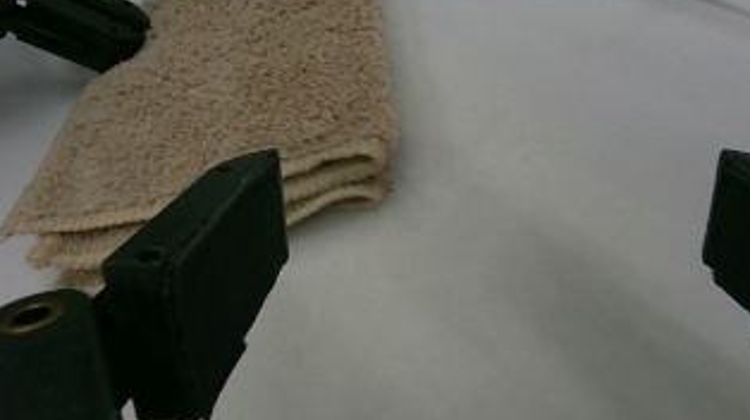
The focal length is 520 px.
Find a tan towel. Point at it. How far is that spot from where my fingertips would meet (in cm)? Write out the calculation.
Where the fingertips would meet: pixel (488, 180), depth ≈ 11.2 cm
Tan towel: pixel (256, 75), depth ≈ 19.3 cm
Ahead = object depth − fingertip depth = 19.3 − 11.2 = 8.1 cm
Right of the fingertips ≈ -8.0 cm
Down from the fingertips ≈ -3.3 cm
Straight-line distance = √(ahead² + right² + down²) = √(8.1² + (-8.0)² + (-3.3)²) = 11.9 cm
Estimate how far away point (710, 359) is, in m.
0.129
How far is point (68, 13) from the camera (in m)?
0.202
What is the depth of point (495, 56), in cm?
19.9
